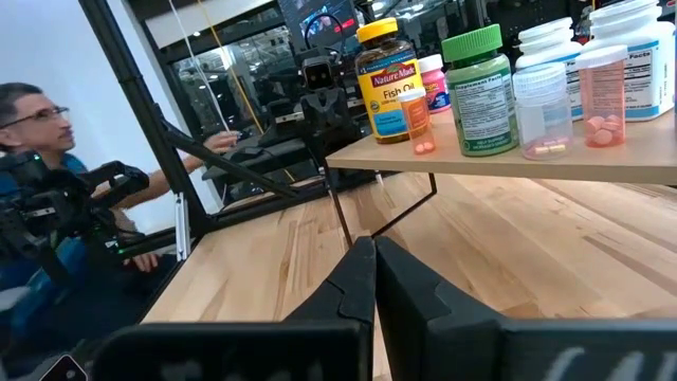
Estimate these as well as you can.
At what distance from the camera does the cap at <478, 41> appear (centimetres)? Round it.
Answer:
26 centimetres.
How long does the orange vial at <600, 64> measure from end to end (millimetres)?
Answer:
63 millimetres.
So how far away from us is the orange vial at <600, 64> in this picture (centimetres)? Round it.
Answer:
22 centimetres.
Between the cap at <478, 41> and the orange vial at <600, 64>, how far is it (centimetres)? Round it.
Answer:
8 centimetres.
